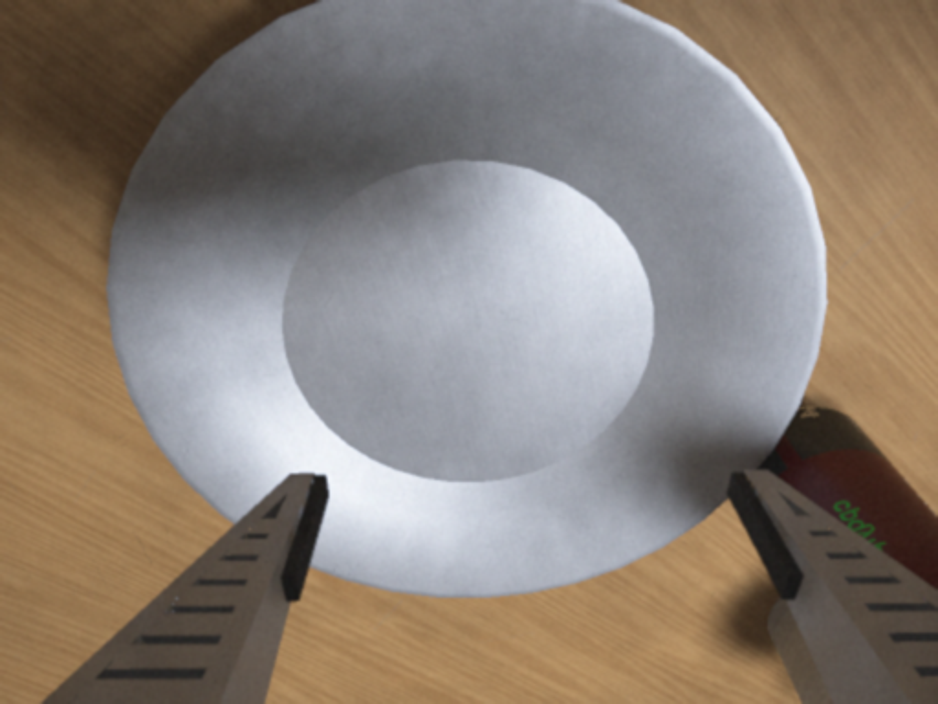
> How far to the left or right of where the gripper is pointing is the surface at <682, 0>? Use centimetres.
Right 5.0 centimetres.
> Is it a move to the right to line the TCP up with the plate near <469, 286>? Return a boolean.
False
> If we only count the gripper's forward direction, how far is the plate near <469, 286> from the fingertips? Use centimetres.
~11.5 centimetres.
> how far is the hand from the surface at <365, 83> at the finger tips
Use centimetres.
~12.3 centimetres.
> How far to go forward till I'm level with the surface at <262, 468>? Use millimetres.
~107 millimetres.
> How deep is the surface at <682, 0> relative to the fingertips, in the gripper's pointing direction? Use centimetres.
~11.6 centimetres.
